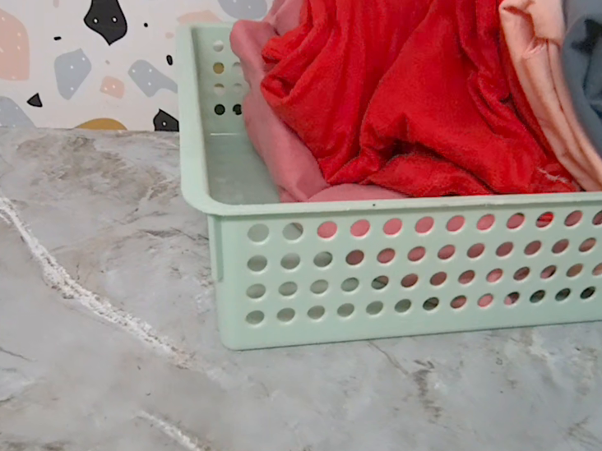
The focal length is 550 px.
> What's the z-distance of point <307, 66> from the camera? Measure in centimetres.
Around 32.0 cm.
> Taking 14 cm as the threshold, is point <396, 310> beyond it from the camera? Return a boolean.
True
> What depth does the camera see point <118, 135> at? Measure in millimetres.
Around 451 mm.
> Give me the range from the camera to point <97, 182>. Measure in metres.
Around 0.389 m.
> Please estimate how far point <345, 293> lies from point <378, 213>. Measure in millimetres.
Around 44 mm.
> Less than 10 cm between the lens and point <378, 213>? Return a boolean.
False
